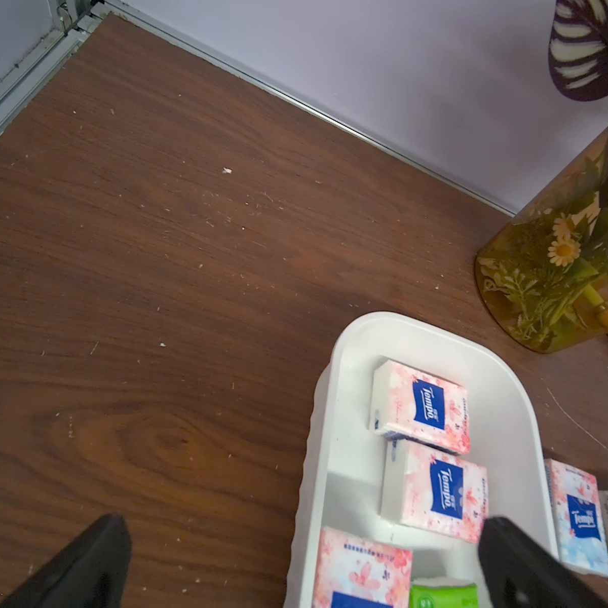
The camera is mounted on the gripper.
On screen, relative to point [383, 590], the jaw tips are higher.
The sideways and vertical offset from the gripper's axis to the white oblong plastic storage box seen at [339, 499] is 2.0 centimeters to the right and 12.0 centimeters down.
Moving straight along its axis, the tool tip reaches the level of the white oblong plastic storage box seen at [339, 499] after 10.3 centimeters.
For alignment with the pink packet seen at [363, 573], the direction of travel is right.
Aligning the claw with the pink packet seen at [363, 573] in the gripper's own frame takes 2.7 centimeters to the right and 10.0 centimeters down.
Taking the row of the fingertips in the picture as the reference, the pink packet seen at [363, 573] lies below it.
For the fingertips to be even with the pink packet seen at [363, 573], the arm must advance 4.5 centimeters.
